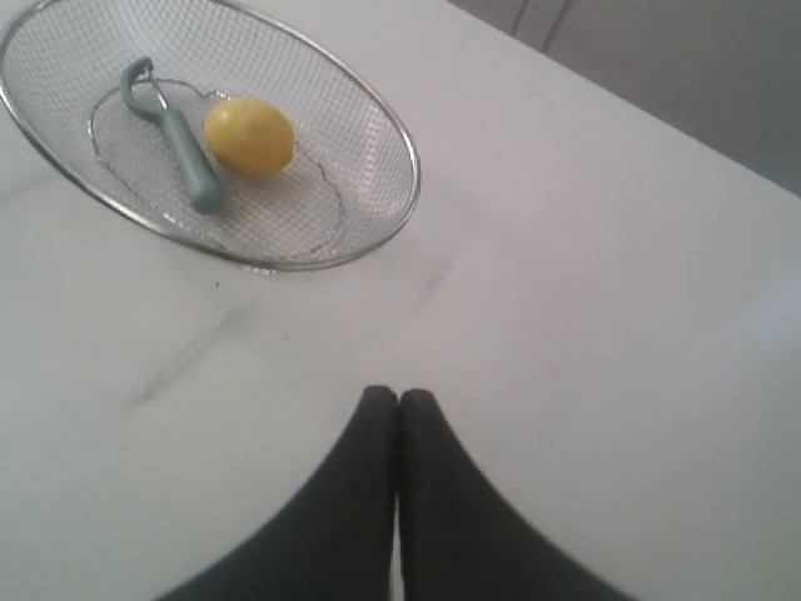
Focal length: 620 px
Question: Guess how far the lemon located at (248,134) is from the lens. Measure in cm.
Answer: 43.9 centimeters from the camera.

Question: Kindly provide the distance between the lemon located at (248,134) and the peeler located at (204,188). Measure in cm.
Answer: ~4.9 centimeters

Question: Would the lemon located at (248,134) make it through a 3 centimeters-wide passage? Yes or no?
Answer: No.

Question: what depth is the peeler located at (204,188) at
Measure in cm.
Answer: The peeler located at (204,188) sits about 43.1 centimeters away.

